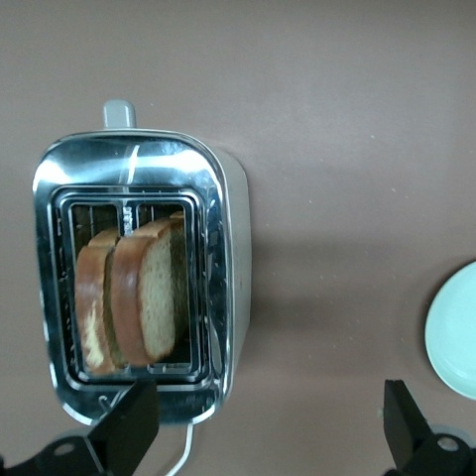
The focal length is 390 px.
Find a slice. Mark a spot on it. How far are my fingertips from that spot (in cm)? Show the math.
Where the fingertips would meet: at (272, 387), depth: about 16.4 cm
Slice: at (102, 356), depth: about 28.0 cm
Forward = object depth - fingertip depth = 28.0 - 16.4 = 11.6 cm
Right of the fingertips: about -13.2 cm
Down from the fingertips: about 2.2 cm
Total distance = sqrt(forward^2 + right^2 + down^2) = sqrt(11.6^2 + (-13.2)^2 + 2.2^2) = 17.7 cm
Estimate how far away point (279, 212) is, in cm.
48.4
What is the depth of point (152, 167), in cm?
29.1
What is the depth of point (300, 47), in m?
0.454
